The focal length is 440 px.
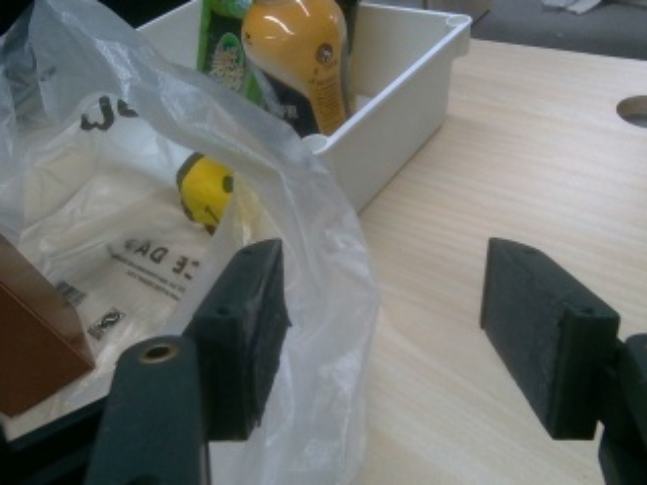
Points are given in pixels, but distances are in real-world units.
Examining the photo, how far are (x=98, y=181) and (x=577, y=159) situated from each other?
13.44 inches

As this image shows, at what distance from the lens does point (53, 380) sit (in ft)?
0.832

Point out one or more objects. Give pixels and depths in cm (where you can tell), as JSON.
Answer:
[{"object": "clear plastic bag", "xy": [118, 189]}, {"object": "white tray", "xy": [402, 80], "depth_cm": 27.5}]

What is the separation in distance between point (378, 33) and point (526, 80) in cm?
14.5

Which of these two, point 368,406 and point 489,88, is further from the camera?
point 489,88

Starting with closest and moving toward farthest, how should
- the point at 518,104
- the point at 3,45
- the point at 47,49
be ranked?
the point at 47,49 < the point at 3,45 < the point at 518,104

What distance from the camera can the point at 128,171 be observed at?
0.312m

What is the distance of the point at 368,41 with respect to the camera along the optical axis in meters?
0.384

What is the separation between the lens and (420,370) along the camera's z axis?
0.762 ft

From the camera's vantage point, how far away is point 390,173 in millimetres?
325

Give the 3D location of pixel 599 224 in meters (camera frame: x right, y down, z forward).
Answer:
(0.178, -0.012, 0.275)

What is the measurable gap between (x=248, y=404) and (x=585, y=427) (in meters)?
0.057

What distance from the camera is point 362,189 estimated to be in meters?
0.299

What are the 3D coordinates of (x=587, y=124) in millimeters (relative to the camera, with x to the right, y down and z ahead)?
(211, -94, 341)

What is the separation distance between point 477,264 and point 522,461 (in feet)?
0.375

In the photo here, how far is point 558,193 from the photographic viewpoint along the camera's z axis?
29.8 centimetres

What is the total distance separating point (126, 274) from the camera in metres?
0.313

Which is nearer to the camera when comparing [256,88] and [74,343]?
[74,343]
